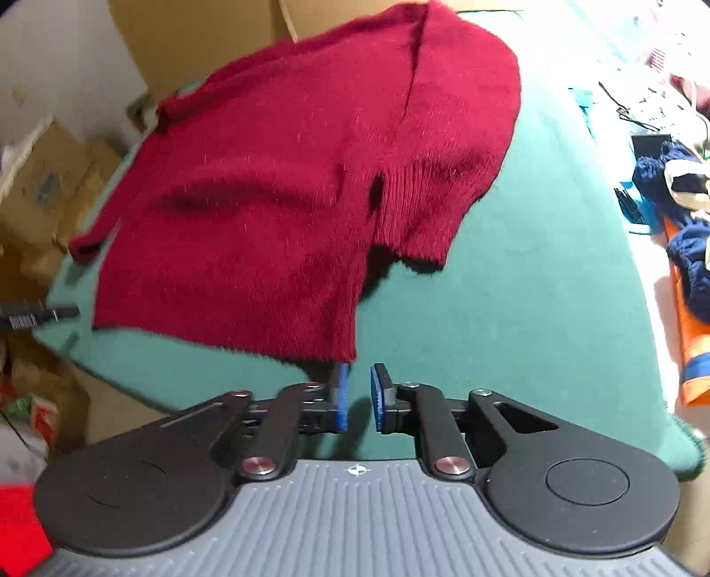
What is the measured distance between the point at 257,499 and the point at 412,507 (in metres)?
0.03

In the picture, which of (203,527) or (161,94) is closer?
(203,527)

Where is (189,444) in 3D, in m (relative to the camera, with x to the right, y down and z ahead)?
(-0.037, 0.032, 0.061)

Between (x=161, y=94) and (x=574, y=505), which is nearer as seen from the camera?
(x=574, y=505)

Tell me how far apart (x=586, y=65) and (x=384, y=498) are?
30.57 inches

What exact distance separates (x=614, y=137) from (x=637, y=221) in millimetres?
193

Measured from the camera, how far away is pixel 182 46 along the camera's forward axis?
0.53 meters

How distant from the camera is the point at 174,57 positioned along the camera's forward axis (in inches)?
21.75

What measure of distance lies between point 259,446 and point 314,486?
17 millimetres

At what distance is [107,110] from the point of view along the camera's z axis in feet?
2.55

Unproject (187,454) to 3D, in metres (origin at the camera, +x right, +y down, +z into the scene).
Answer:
(-0.036, 0.033, 0.058)

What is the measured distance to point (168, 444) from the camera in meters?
0.06

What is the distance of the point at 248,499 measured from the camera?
4.9 centimetres

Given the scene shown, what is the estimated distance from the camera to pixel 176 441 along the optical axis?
6.1 cm

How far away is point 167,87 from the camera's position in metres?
0.63

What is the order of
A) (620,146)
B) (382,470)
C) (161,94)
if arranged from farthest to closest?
(161,94), (620,146), (382,470)

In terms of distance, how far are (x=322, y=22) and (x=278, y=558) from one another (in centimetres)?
72.0

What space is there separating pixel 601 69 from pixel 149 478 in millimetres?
827

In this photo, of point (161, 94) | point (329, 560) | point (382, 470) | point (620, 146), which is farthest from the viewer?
point (161, 94)

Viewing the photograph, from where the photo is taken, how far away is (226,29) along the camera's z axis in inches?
19.56

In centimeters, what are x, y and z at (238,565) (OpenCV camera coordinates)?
(-1.7, 3.8, 3.4)

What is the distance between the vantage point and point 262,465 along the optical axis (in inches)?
2.27

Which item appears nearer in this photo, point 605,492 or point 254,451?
point 605,492
